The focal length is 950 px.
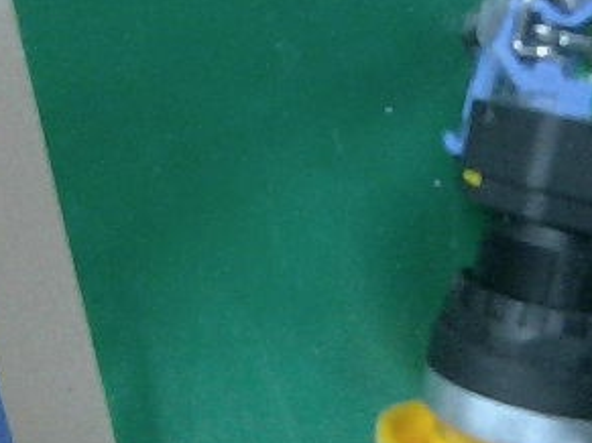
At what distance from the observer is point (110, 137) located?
0.140 metres

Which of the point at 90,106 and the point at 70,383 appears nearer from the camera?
the point at 90,106

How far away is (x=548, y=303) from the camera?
125 mm

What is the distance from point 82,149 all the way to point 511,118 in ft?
0.203

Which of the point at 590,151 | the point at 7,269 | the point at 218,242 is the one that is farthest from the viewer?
the point at 7,269

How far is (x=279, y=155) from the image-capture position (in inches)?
5.48

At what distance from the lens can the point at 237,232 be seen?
0.466 ft

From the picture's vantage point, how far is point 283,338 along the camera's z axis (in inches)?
5.72

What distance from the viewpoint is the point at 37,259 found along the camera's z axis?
0.220 metres

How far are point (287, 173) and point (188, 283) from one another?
0.073 ft

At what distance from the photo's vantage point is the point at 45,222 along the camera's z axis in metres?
0.219

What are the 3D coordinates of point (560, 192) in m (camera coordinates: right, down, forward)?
(0.035, -0.004, 0.123)

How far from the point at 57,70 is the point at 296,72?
3.4 centimetres

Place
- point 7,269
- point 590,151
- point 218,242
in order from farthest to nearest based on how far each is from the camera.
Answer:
point 7,269, point 218,242, point 590,151

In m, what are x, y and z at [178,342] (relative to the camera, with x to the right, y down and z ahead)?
(-0.018, 0.018, 0.146)

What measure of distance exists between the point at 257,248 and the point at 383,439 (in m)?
0.033

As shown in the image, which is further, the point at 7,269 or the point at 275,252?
the point at 7,269

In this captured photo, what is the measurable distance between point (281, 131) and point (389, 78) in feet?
0.058

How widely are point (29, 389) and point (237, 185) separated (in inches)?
4.35

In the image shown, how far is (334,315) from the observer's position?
14.4 cm

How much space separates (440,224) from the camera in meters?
0.140

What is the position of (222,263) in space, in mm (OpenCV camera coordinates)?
(-11, 6, 143)

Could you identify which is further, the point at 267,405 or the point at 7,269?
the point at 7,269
